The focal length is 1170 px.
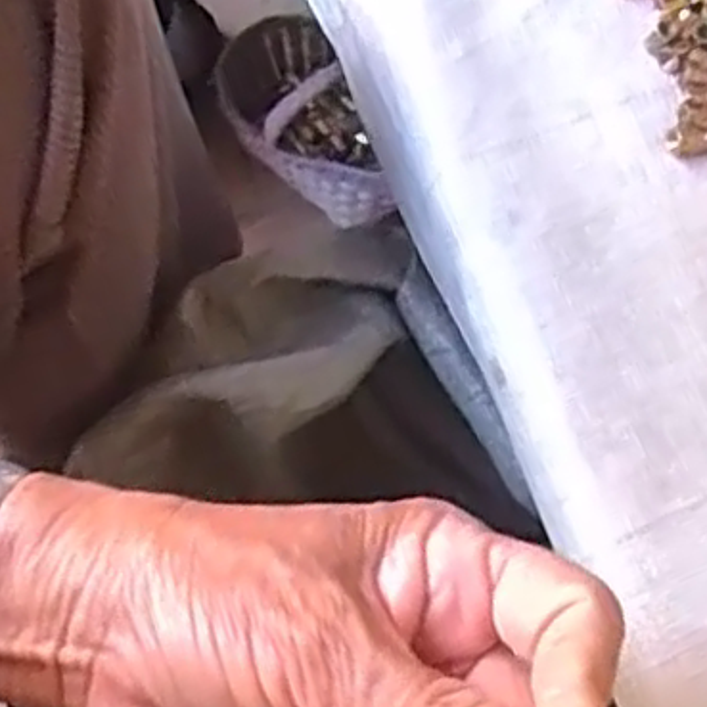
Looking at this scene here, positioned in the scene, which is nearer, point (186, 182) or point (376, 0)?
point (376, 0)

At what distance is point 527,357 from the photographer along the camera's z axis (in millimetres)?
374

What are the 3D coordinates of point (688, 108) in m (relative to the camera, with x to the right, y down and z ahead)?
(0.116, -0.085, 0.396)

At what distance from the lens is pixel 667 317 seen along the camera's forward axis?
376 mm

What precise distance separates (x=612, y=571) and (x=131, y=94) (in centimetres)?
20.3

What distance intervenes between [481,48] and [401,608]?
0.211 meters

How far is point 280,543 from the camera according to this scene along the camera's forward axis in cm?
26.8

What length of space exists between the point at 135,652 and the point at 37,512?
1.66 inches

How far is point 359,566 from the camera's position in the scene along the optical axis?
0.266 metres

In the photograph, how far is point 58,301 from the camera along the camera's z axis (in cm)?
39.0

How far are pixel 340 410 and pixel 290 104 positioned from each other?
0.339 meters

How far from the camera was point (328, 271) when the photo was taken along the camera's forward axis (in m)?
0.448

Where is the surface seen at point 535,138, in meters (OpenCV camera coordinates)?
(0.062, -0.073, 0.391)

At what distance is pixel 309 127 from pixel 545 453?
509mm

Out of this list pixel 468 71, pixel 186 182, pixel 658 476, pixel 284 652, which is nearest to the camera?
pixel 284 652

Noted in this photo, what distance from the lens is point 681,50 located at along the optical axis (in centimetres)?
40.2

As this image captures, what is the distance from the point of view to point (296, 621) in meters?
0.253

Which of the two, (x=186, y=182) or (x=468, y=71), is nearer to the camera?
(x=468, y=71)

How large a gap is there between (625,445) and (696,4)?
164mm

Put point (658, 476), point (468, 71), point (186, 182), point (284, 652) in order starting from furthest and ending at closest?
1. point (186, 182)
2. point (468, 71)
3. point (658, 476)
4. point (284, 652)

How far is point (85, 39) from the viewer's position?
33.1 cm

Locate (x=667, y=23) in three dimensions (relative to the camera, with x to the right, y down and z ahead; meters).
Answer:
(0.112, -0.117, 0.406)

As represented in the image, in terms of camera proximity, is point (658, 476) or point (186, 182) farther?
point (186, 182)
